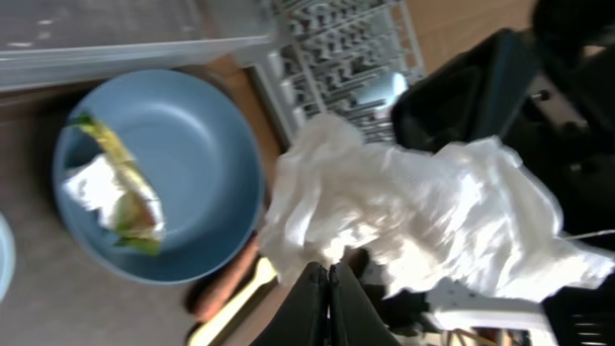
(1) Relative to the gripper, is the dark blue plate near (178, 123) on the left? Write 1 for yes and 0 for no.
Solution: 1
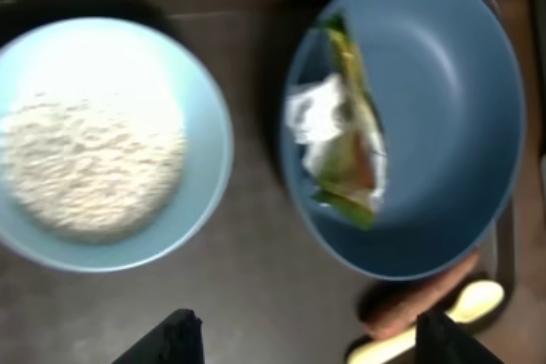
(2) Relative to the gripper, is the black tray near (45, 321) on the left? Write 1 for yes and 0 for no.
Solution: 1
